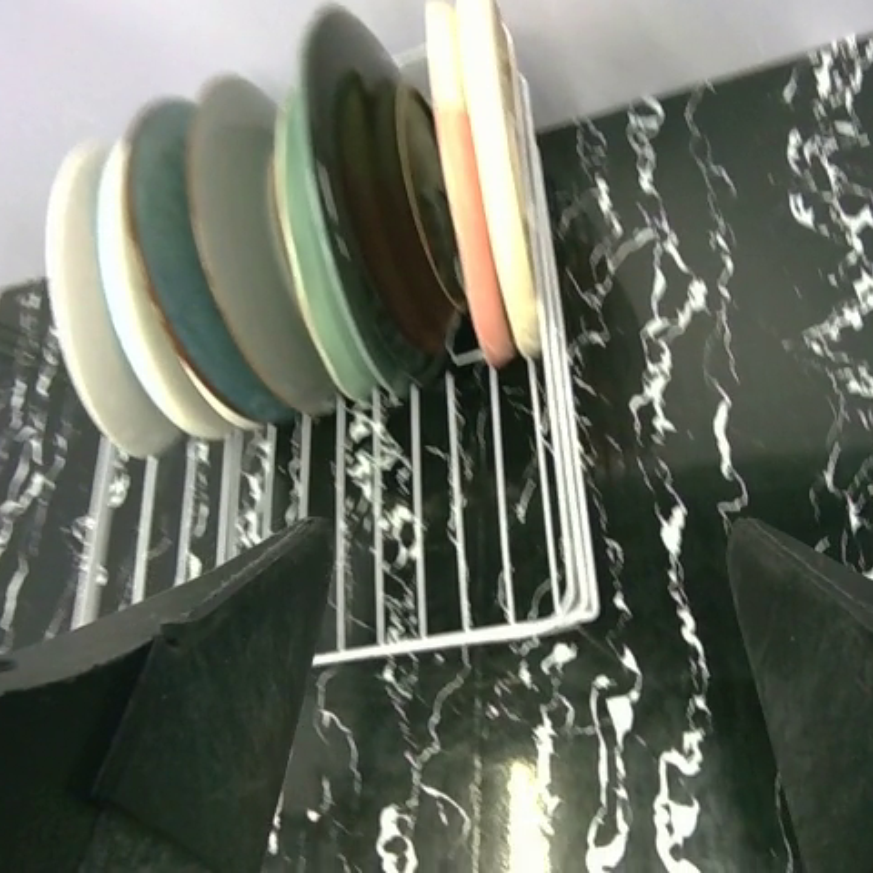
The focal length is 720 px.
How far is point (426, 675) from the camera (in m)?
0.453
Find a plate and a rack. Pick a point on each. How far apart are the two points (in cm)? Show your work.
Plate: at (111, 391), depth ≈ 40.6 cm
Rack: at (402, 555), depth ≈ 48.9 cm
Gap in the image plane ≈ 18.6 cm
Depth gap = 48.9 - 40.6 = 8.3 cm
Straight-line distance = sqrt(gap in the image plane^2 + depth gap^2) = sqrt(18.6^2 + 8.3^2) = 20.4 cm
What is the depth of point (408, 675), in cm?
45.7
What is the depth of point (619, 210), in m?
0.527
